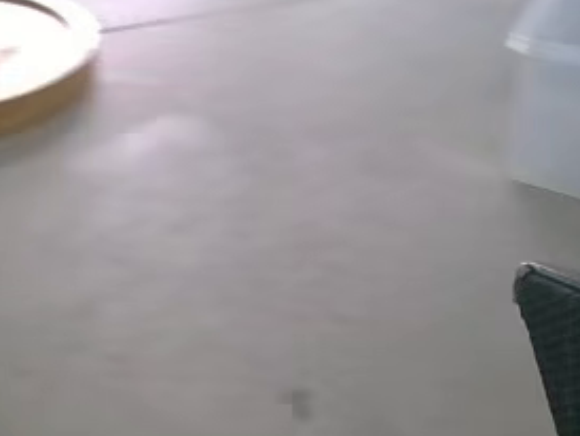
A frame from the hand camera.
1. Could you estimate how far point x=272, y=295 is from the camera? Reply in plain English.
Looking through the camera, point x=272, y=295 is about 7.9 inches away.
2. What depth would a depth sensor at the camera report for point x=81, y=180? Reply in plain English.
The range from the camera to point x=81, y=180 is 9.3 inches.
3. How far away does point x=68, y=320 sit from the point where this was shot? Reply in plain English.
Along the camera's viewing axis, point x=68, y=320 is 7.2 inches out.
4. Between point x=136, y=212 and point x=87, y=430, which is further from where the shot was taken? Reply in plain English.
Seen from the camera, of point x=87, y=430 and point x=136, y=212 the further one is point x=136, y=212.
5. What's the 3D distance point x=272, y=295 to point x=405, y=310? Reply in plain English.
In the real scene, point x=272, y=295 and point x=405, y=310 are separated by 1.2 inches, point to point.
